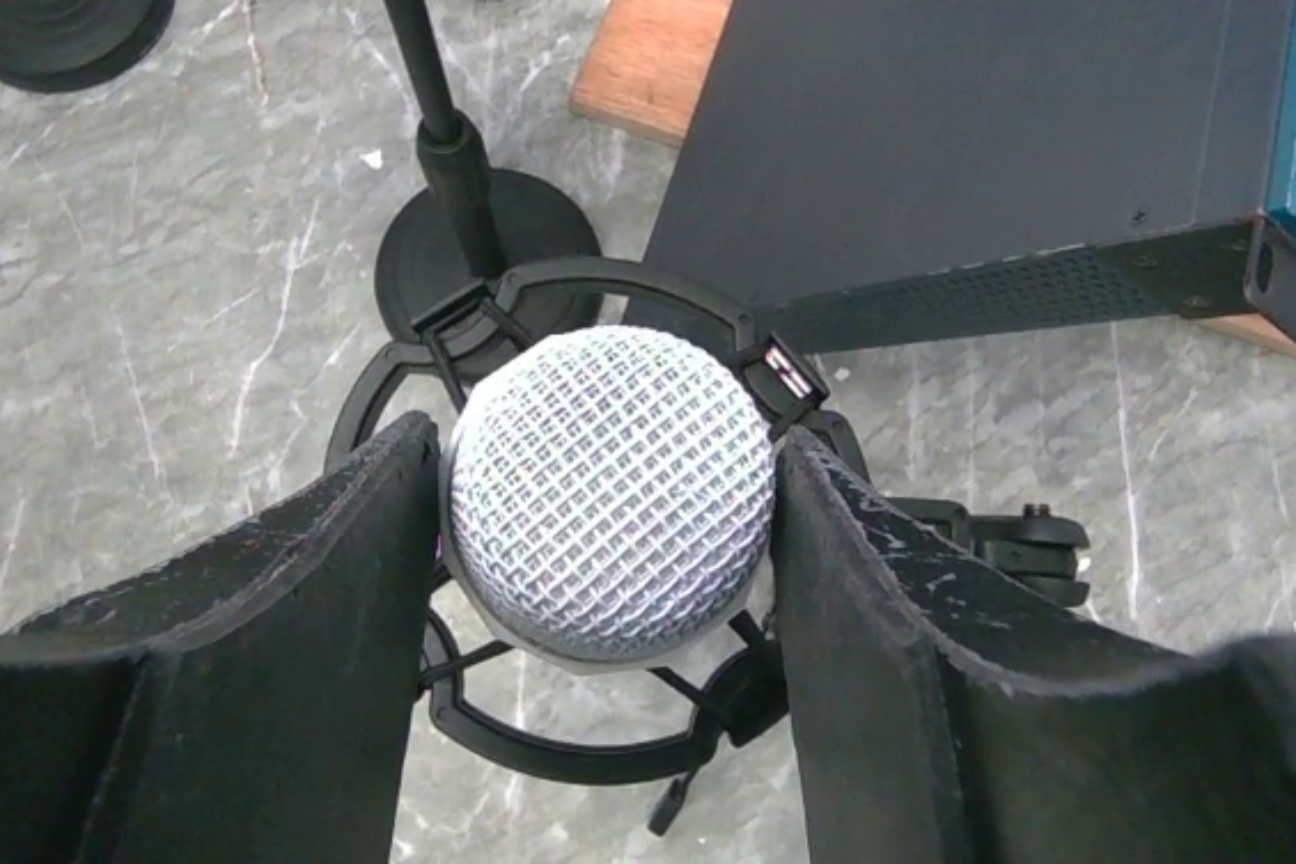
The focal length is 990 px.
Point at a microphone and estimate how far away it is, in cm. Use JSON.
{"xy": [604, 521], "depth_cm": 12.5}
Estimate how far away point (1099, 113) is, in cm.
25.9
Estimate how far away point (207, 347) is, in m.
0.471
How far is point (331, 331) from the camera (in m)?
0.476
